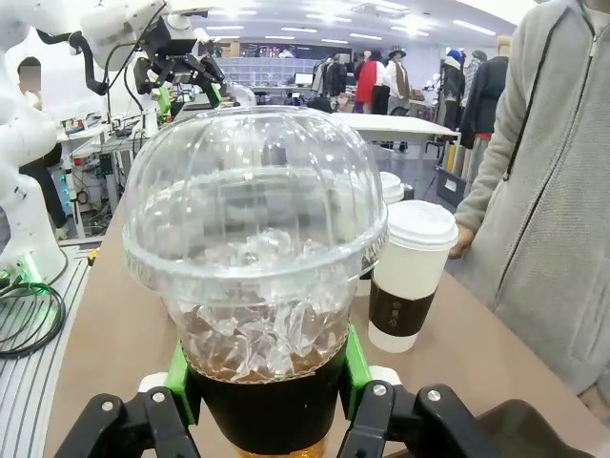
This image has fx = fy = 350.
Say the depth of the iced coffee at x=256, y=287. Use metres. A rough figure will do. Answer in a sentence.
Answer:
The camera depth at the iced coffee at x=256, y=287 is 0.08 metres.
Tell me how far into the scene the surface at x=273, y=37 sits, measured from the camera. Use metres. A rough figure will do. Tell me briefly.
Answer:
The camera depth at the surface at x=273, y=37 is 5.18 metres.
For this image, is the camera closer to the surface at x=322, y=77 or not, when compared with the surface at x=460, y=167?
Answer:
Nope.
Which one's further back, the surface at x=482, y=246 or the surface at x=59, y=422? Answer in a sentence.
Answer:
Comparing how far the surface at x=482, y=246 and the surface at x=59, y=422 are from the camera, the farther is the surface at x=482, y=246.
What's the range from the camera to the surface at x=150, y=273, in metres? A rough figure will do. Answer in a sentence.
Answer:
Relative to the camera, the surface at x=150, y=273 sits at a depth of 0.08 metres.
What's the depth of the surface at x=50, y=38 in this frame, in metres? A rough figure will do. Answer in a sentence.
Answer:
The estimated depth of the surface at x=50, y=38 from the camera is 0.49 metres.
